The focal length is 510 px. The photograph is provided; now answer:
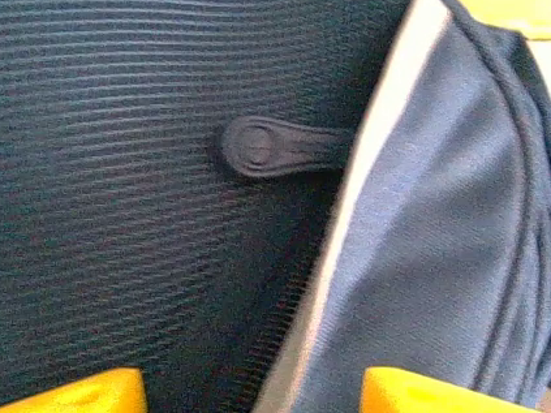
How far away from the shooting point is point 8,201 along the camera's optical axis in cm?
8.3

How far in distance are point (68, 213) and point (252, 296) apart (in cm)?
3.9

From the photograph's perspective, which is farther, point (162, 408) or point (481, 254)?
point (481, 254)

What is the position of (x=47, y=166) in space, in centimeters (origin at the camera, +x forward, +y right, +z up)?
(8.5, -3.9, 0.7)

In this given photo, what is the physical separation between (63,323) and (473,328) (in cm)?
8.9

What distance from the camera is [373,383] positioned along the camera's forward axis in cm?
9.0

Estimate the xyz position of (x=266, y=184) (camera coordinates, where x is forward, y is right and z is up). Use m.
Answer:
(0.108, -0.002, 0.005)

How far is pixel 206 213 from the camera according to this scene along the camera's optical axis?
101mm

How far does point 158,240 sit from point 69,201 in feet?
0.058

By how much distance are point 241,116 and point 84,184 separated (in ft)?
0.115

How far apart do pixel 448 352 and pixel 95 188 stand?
0.083 metres

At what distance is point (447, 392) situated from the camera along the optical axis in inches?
3.17

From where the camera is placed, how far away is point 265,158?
0.348 ft

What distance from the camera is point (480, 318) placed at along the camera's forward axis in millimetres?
121

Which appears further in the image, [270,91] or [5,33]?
[270,91]

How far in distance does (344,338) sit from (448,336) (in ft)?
0.088

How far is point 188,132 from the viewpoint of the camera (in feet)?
0.327

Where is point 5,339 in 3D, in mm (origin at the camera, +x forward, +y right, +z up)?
(83, -45, -22)

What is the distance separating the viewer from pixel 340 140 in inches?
4.54

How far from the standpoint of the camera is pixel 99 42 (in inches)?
3.58
